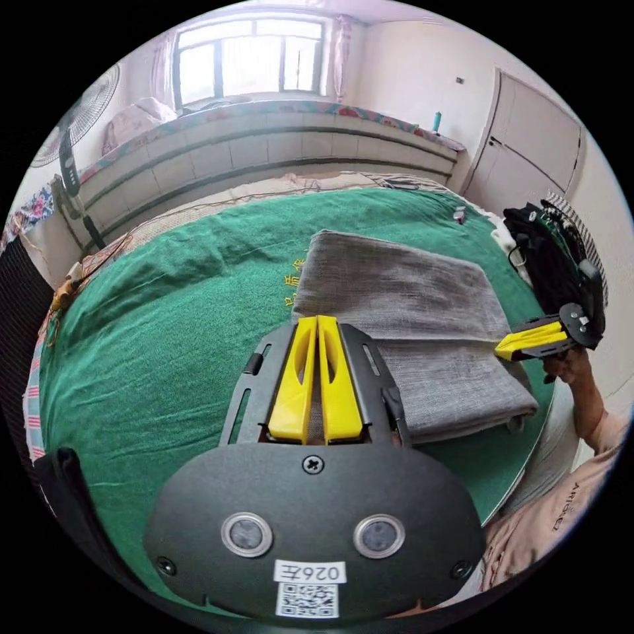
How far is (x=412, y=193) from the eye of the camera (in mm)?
541

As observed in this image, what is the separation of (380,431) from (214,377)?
0.686ft

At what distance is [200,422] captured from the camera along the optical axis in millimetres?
172

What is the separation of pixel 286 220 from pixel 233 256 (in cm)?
14.0

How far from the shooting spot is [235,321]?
24.7 centimetres

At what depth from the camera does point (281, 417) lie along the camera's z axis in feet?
0.216

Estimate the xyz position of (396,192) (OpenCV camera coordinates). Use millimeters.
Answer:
(265, -443, 518)

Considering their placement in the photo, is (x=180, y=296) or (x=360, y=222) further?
(x=360, y=222)

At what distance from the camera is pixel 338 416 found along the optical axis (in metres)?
0.067

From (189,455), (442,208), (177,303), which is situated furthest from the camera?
(442,208)

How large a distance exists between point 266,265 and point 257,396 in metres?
0.287

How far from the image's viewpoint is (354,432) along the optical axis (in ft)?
0.201

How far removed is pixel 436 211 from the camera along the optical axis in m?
0.505

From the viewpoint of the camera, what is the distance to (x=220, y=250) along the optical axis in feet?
1.047

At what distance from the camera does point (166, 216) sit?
1.370ft

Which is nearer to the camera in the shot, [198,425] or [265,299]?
[198,425]

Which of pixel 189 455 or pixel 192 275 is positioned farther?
pixel 192 275

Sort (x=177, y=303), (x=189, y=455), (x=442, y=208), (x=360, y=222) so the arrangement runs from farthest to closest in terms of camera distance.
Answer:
(x=442, y=208) → (x=360, y=222) → (x=177, y=303) → (x=189, y=455)

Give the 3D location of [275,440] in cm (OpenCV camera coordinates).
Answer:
(-1.7, 4.5, 6.1)

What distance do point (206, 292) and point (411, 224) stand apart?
0.520m

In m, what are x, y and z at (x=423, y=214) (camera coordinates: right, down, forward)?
(0.325, -0.333, 0.473)

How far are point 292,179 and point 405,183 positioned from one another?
488 millimetres

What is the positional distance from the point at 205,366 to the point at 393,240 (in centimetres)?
43.2
